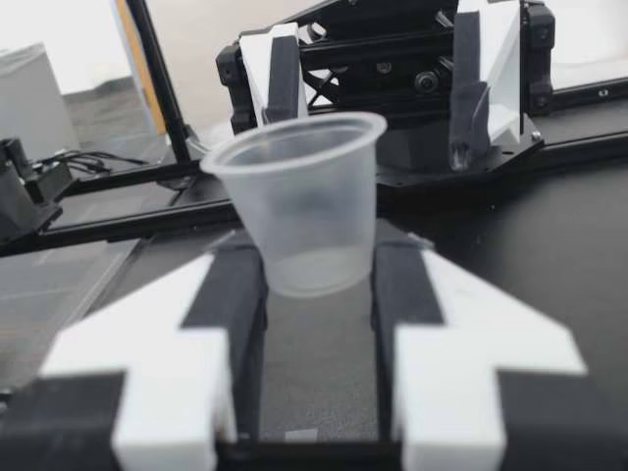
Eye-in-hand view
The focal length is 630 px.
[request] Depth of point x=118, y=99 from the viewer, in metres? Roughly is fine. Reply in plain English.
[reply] The depth of point x=118, y=99 is 4.71 m.
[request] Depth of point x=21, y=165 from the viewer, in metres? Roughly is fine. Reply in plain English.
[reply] The depth of point x=21, y=165 is 0.78 m.
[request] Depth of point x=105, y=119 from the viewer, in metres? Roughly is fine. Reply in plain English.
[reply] The depth of point x=105, y=119 is 4.74 m.
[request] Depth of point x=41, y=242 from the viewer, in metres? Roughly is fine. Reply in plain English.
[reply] The depth of point x=41, y=242 is 0.73 m.
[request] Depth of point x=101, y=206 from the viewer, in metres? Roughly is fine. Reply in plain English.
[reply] The depth of point x=101, y=206 is 0.83 m.
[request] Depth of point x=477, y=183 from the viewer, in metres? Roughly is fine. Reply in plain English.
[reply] The depth of point x=477, y=183 is 0.57 m.
